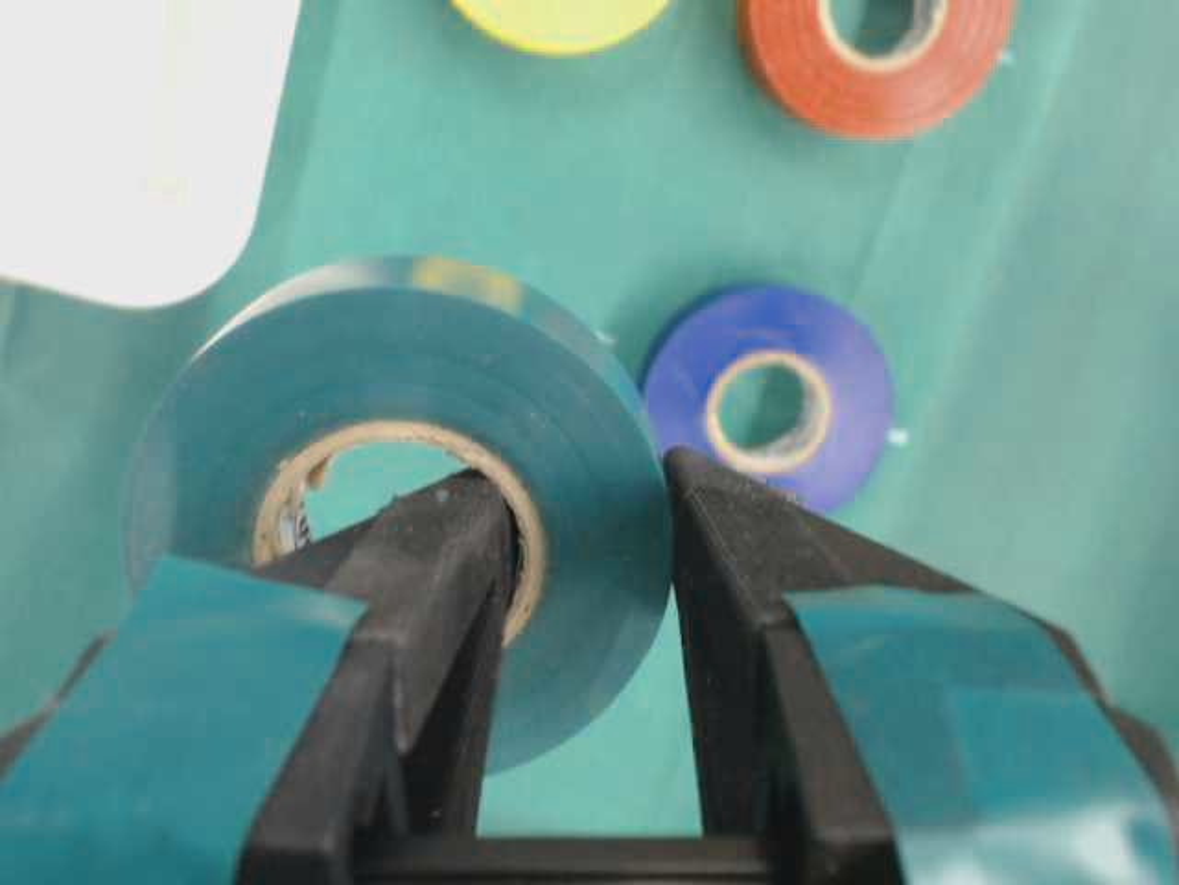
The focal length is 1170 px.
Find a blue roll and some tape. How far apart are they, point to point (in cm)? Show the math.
Blue roll: pixel (750, 327), depth ≈ 34.4 cm
Tape: pixel (850, 93), depth ≈ 33.0 cm
Difference in the image plane ≈ 7.0 cm
Depth difference = 34.4 − 33.0 = 1.4 cm
Straight-line distance = √(difference in the image plane² + depth difference²) = √(7.0² + 1.4²) = 7.1 cm
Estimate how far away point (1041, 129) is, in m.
0.355
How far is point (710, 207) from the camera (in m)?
0.351
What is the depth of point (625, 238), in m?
0.352
